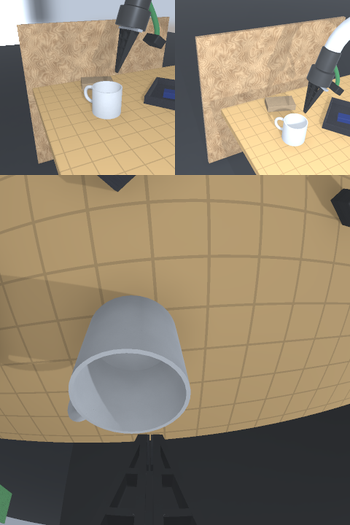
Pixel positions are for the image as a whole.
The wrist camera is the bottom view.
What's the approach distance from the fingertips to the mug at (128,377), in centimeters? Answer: 12.0 centimeters in the pointing direction.
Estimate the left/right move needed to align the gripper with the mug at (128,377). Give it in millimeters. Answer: It's 23 millimeters to the left.
